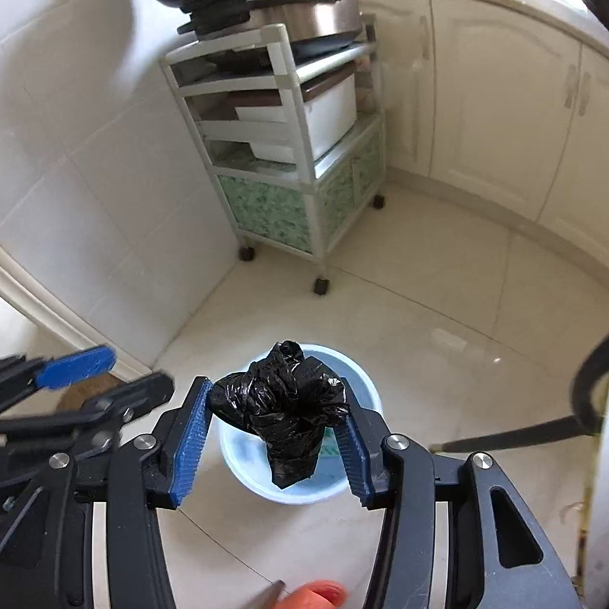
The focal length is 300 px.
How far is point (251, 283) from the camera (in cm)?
92.5
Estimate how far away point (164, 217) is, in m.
0.672
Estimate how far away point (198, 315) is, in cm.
91.1
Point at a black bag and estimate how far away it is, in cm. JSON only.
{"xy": [287, 397], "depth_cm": 10.4}
